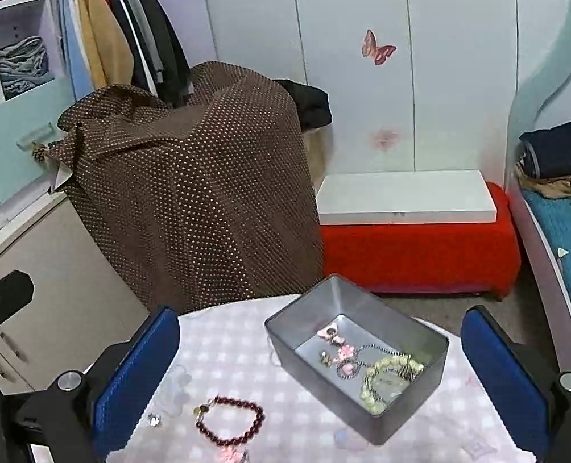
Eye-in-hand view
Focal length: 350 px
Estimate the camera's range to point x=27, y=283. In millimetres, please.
147 mm
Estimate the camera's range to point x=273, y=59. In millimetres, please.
1222 mm
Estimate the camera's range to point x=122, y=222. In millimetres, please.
851 mm
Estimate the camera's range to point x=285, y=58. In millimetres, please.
1211 mm
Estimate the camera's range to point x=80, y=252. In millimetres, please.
875 mm
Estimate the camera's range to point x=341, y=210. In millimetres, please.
1174 mm
